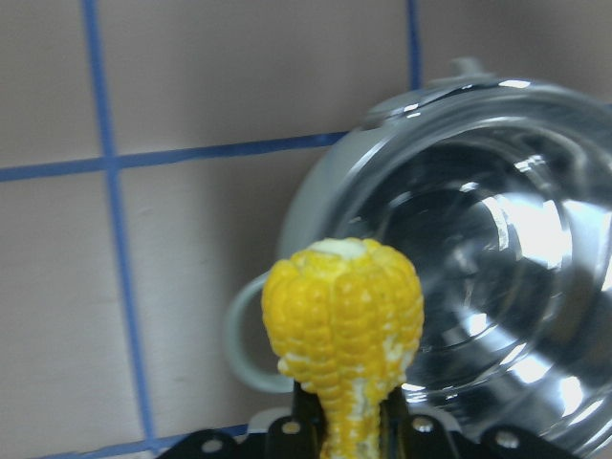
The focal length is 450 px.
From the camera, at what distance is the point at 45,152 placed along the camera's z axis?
0.339 meters

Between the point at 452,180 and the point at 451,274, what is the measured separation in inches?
3.02

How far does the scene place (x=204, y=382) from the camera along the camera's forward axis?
387mm

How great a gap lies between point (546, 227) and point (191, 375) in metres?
0.315

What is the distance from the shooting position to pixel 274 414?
120mm

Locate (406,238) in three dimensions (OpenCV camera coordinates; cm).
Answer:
(7.3, 0.8, 35.3)

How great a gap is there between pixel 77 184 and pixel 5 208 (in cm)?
5.8

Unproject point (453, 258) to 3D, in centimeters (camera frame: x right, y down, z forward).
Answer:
(11.2, 2.4, 35.9)

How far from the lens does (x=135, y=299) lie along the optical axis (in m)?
0.368

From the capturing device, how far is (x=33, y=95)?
0.330 metres

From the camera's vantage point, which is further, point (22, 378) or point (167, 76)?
point (22, 378)

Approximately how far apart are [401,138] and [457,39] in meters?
0.154

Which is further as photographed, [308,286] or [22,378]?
[22,378]

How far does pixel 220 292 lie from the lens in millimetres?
374

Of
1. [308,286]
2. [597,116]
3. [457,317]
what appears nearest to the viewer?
[308,286]

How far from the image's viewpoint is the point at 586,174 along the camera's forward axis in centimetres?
31.3

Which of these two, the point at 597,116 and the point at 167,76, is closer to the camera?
the point at 597,116

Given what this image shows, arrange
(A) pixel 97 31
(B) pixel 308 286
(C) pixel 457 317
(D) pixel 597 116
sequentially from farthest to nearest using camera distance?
1. (C) pixel 457 317
2. (A) pixel 97 31
3. (D) pixel 597 116
4. (B) pixel 308 286

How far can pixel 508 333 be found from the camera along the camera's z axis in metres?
0.357

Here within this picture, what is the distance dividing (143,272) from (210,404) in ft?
0.428

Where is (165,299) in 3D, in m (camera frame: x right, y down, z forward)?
(-0.123, 0.059, 0.370)

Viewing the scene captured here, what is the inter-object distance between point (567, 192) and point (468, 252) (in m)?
0.084

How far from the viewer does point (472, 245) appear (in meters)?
0.359
